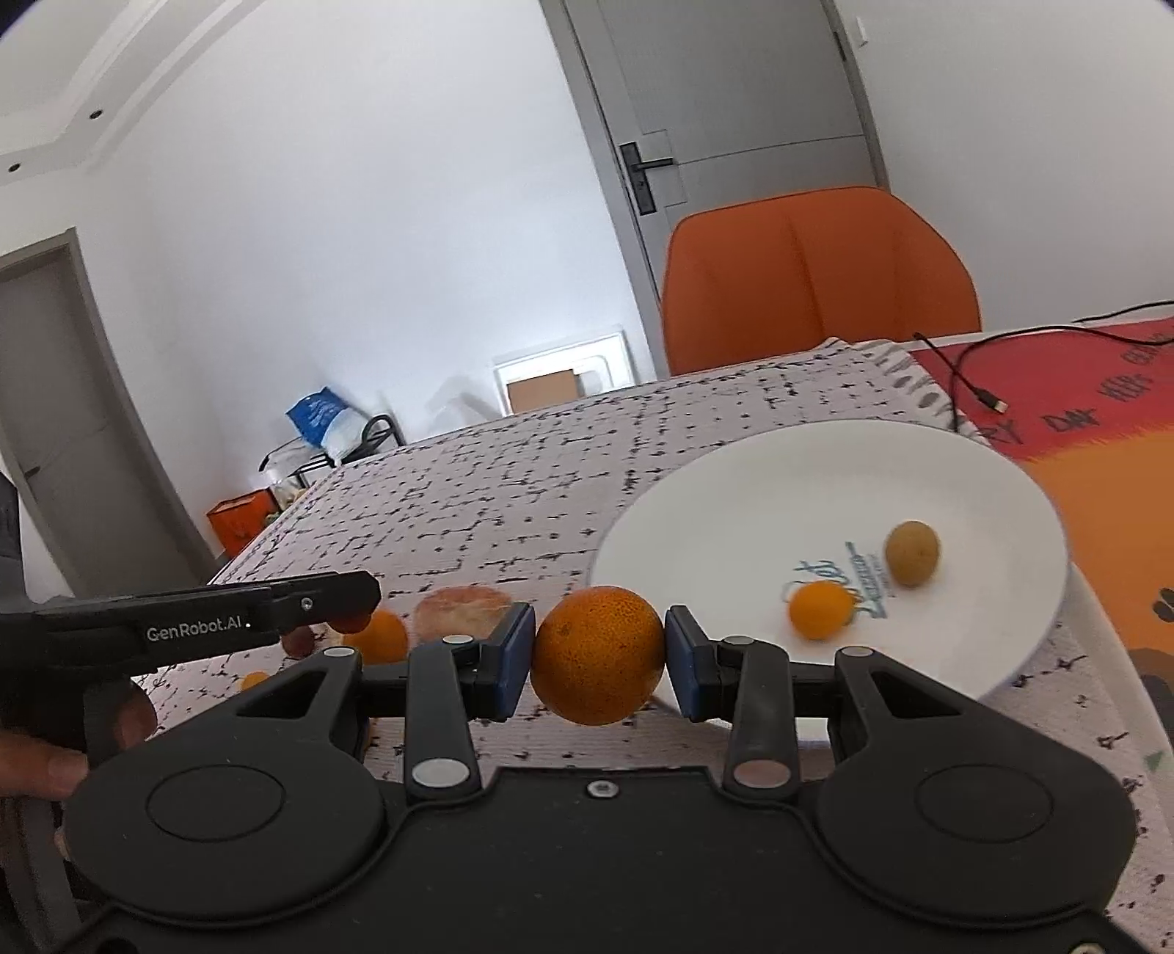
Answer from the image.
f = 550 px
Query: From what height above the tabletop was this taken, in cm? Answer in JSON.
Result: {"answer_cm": 17.5}
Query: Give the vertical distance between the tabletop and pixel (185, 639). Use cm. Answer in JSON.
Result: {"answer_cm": 11.8}
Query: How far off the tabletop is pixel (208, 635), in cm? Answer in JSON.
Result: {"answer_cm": 11.4}
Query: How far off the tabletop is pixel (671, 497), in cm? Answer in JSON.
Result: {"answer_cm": 3.0}
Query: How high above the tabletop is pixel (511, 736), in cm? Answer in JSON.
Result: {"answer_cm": 0.0}
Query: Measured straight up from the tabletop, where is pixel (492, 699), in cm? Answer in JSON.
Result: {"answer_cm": 10.8}
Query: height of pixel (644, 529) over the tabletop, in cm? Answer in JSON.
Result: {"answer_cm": 2.9}
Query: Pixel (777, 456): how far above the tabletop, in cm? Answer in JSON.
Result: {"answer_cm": 2.8}
